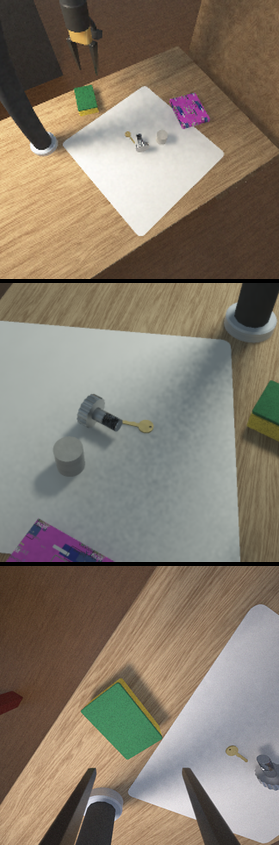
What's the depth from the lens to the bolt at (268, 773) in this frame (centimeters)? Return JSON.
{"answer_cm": 25.6}
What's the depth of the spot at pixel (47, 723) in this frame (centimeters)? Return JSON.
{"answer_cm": 131.5}
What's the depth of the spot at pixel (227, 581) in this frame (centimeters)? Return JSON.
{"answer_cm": 18.4}
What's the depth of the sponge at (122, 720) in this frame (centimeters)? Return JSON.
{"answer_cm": 21.1}
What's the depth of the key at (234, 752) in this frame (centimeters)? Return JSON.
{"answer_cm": 27.5}
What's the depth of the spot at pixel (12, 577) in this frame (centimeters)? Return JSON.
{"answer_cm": 93.3}
